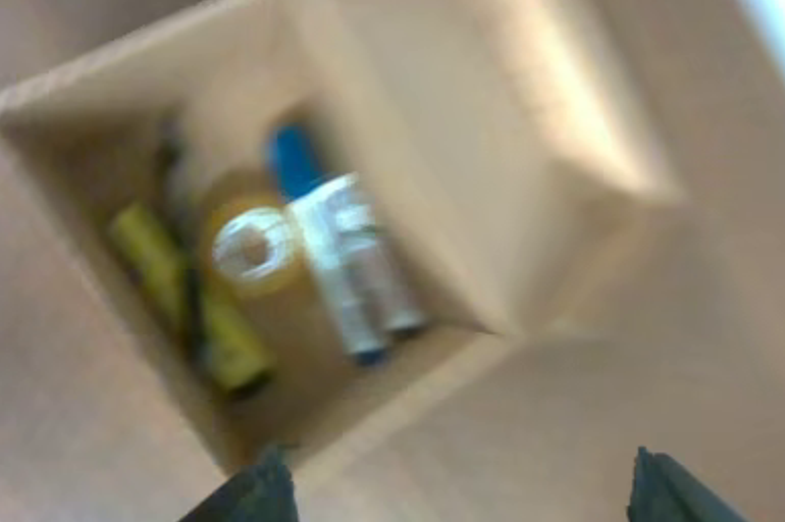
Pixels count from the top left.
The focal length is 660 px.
> Hit the tape roll from its left side, as seen in the image: would it move toward the picture's middle?
yes
> Tapping the tape roll on its left edge sends it which way, away from the centre or toward the centre of the image?
toward the centre
